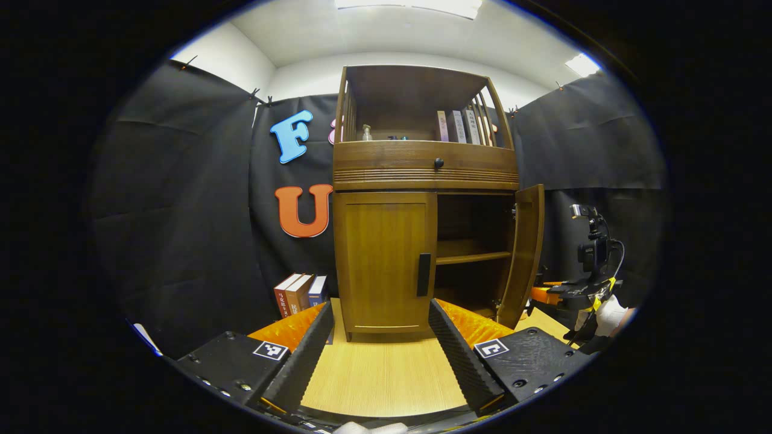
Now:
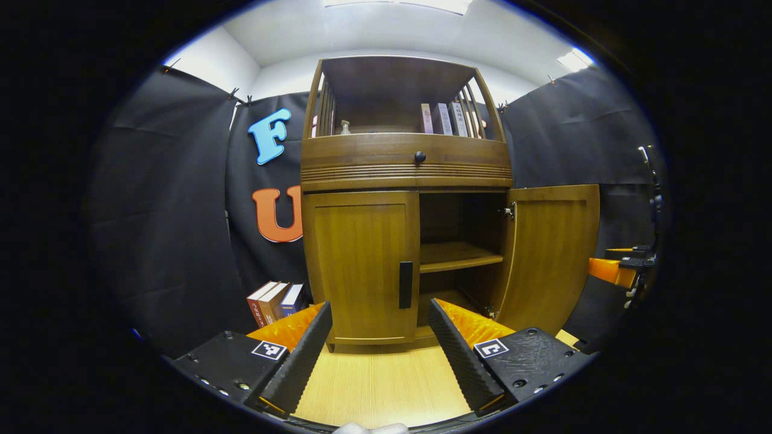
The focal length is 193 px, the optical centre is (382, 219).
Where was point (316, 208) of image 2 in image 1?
[347, 206]
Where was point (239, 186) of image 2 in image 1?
[262, 183]
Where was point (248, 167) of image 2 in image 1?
[270, 166]
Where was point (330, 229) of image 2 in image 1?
[359, 225]
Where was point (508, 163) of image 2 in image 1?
[515, 168]
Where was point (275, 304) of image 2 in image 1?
[301, 294]
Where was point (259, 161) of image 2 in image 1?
[282, 160]
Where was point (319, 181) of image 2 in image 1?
[351, 181]
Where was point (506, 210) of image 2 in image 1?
[513, 210]
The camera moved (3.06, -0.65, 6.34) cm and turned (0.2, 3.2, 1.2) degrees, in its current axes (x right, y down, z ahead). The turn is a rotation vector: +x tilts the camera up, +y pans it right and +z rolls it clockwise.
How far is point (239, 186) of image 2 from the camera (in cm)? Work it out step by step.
Match in image 1: (262, 183)
Lens distortion: too large to triangulate
Estimated depth ≈ 76.5 cm
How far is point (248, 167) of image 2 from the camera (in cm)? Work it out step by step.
Match in image 1: (270, 166)
Lens distortion: too large to triangulate
Estimated depth ≈ 78.0 cm
